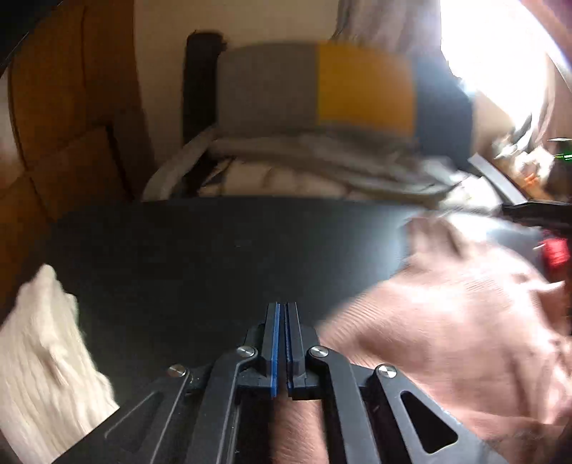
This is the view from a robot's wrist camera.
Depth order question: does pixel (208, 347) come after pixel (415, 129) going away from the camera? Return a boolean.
False
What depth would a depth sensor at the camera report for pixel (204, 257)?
0.256m
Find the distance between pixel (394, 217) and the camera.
0.309m
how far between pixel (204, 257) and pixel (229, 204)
0.112m
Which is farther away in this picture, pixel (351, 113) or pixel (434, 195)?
Pixel (351, 113)
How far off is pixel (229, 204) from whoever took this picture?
0.334m
